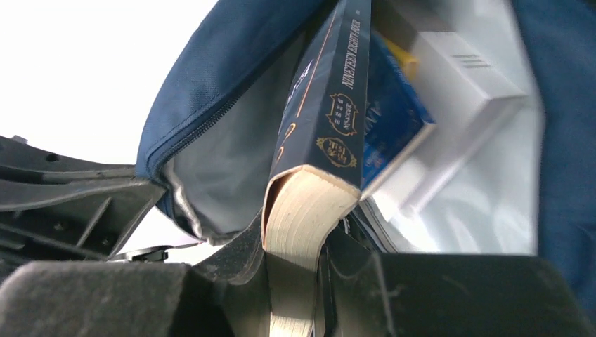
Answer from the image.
- what depth is pixel (193, 97) at
Use cm. Just the number.
= 17.4
- Along the viewing direction, how far away is pixel (301, 274) in cm? Just the number.
= 9.1
- depth check: pixel (97, 309) beyond pixel (38, 234)?
= Nope.
- For this image, determine the depth of pixel (120, 24). Use cm. Just the number.
= 54.5
- Would pixel (35, 166) be more than 10 cm from the camera in this shot?
= Yep.
